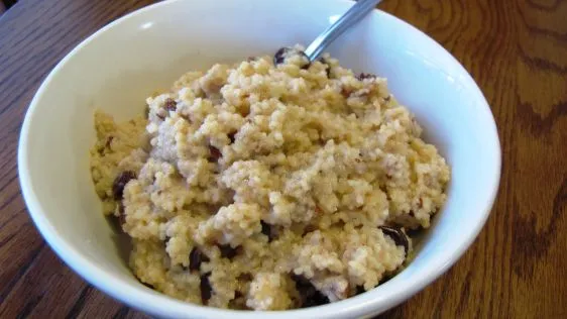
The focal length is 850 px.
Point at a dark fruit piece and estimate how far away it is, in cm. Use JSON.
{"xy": [309, 293], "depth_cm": 25.5}
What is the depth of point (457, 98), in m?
0.289
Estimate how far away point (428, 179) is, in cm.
27.5
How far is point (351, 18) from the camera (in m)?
0.318
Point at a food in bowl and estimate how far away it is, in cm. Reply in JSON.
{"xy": [269, 183], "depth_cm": 25.5}
